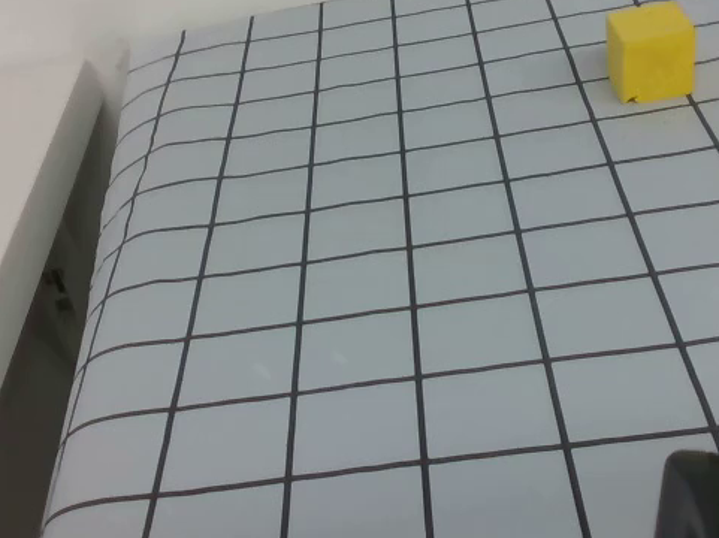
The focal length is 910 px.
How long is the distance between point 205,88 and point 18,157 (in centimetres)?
11.9

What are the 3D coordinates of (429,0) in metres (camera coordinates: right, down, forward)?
(0.047, -0.178, 0.606)

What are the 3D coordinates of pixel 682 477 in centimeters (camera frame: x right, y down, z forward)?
(3.7, 2.4, 10.4)

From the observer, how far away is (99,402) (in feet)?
1.205

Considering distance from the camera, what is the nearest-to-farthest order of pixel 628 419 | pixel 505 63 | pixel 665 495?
pixel 665 495 → pixel 628 419 → pixel 505 63

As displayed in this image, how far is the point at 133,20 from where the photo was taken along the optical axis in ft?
2.128

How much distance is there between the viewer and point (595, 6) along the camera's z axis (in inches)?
21.88

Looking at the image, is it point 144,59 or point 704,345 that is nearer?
point 704,345

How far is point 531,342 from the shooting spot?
347 millimetres

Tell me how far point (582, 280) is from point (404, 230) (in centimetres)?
8.8

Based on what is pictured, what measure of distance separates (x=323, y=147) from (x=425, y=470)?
225mm

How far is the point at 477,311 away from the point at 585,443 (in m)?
0.078

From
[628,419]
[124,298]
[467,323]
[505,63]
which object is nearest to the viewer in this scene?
[628,419]

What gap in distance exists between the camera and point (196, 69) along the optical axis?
0.590 metres

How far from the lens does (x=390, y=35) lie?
57.7 centimetres

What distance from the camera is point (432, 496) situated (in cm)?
30.2

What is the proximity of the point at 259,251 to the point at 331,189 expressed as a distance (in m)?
0.055

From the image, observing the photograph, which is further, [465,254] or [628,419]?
[465,254]

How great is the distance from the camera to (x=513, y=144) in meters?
0.456

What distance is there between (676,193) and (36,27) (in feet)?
1.517

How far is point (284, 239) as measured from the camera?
1.407ft

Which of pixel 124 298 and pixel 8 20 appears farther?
pixel 8 20

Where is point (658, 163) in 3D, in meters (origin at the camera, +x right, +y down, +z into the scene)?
(0.138, -0.049, 0.421)
